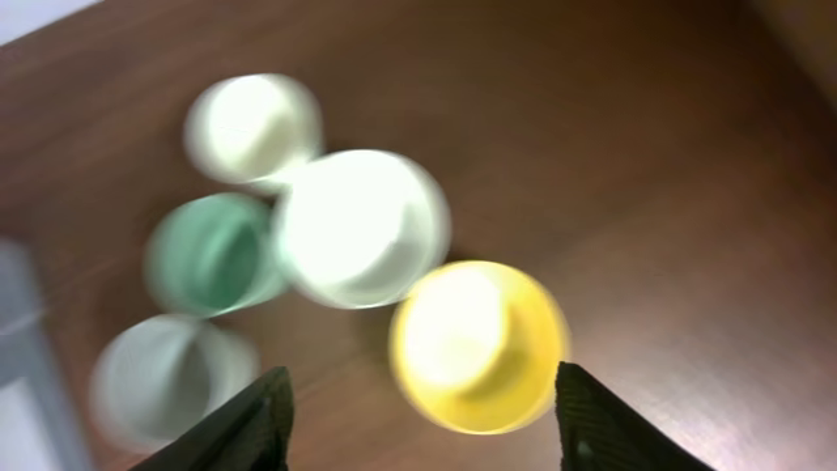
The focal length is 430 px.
<question>Should a centred tool travel away from or towards the right side of the frame to grab the round cream shallow bowl at pixel 254,128?
A: towards
B: away from</question>
<answer>B</answer>
<question>Sweeping your eyes across from the right edge, would the round cream shallow bowl at pixel 254,128 be seen after or before the midpoint?
A: before
B: after</question>
<answer>B</answer>
